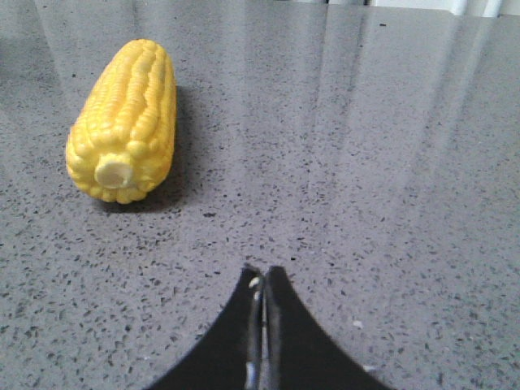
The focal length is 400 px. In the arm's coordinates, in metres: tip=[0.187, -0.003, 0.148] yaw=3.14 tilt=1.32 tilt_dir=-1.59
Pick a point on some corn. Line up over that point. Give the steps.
Corn: at (122, 136)
Going straight down, the gripper lands at: (262, 371)
Error right in the picture ≈ -0.062 m
Error up in the picture ≈ 0.083 m
Picture right, in the arm's axes = (cos(yaw), sin(yaw)) = (cos(3.14), sin(3.14)) = (-1.000, 0.002)
Picture up, in the arm's axes = (-sin(yaw), cos(yaw)) = (-0.002, -1.000)
Move = error right · picture right + error up · picture up = -0.062 · (-1.000, 0.002) + 0.083 · (-0.002, -1.000) = (0.062, -0.083) m
Goal = tip + move = (0.187, -0.003) + (0.062, -0.083) = (0.249, -0.086) m
Distance to move = √(0.062² + (-0.083)²) = 0.104 m
Lined up before the move (within 0.02 m)? 0.104 ≥ 0.02, so no
